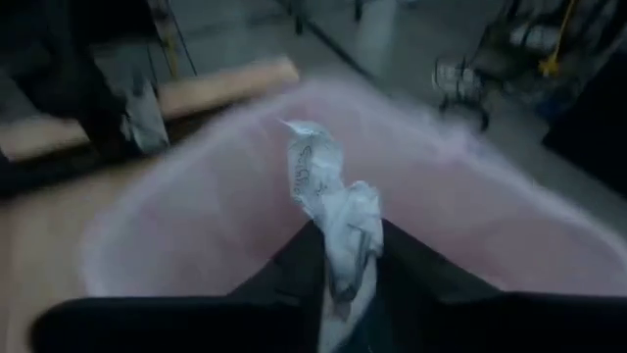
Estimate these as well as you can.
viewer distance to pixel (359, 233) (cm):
9
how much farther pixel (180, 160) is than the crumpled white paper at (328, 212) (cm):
8
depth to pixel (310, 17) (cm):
273
